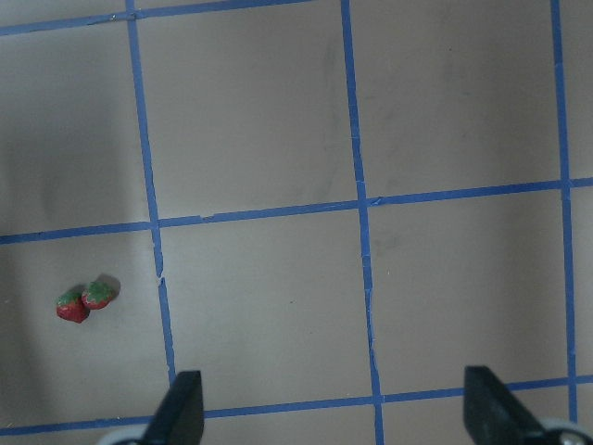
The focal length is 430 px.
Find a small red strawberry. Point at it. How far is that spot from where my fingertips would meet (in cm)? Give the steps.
Where the fingertips would meet: pixel (330, 378), depth ≈ 16.0 cm
Small red strawberry: pixel (70, 310), depth ≈ 48.7 cm
Forward = object depth − fingertip depth = 48.7 − 16.0 = 32.7 cm
Right of the fingertips ≈ -26.9 cm
Down from the fingertips ≈ 4.0 cm
Total distance = √(forward² + right² + down²) = √(32.7² + (-26.9)² + 4.0²) = 42.5 cm
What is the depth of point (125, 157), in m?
0.50
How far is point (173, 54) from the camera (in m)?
0.49
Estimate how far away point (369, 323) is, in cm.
51.3
